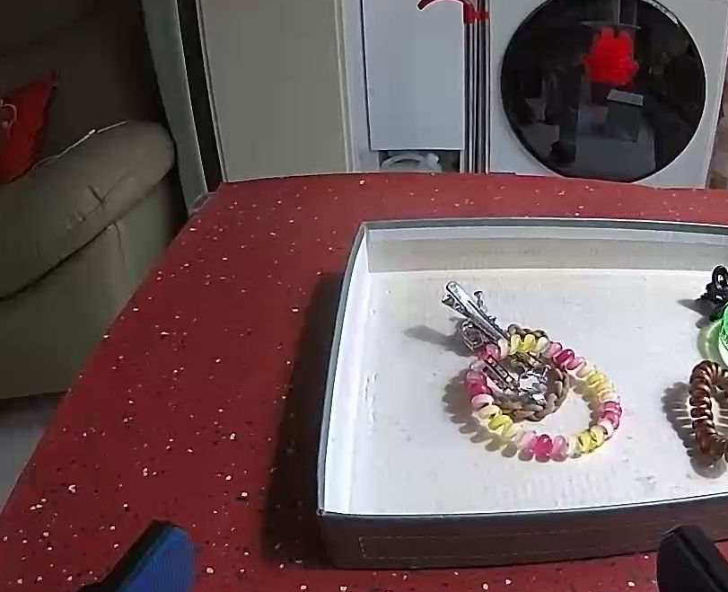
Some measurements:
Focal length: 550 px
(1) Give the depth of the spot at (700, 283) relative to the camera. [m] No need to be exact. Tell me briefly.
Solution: The spot at (700, 283) lies at roughly 0.32 metres from the camera.
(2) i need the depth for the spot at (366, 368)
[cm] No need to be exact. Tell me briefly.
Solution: Along the camera's viewing axis, the spot at (366, 368) is 28 centimetres out.
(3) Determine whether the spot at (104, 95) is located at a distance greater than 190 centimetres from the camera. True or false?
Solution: false
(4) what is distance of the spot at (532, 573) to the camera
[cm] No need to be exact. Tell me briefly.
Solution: From the lens, the spot at (532, 573) is about 18 centimetres away.
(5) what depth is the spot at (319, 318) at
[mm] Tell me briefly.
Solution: Relative to the camera, the spot at (319, 318) sits at a depth of 325 millimetres.
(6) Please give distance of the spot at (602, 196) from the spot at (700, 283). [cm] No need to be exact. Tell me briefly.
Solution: Going straight from the spot at (602, 196) to the spot at (700, 283) covers 15 centimetres.
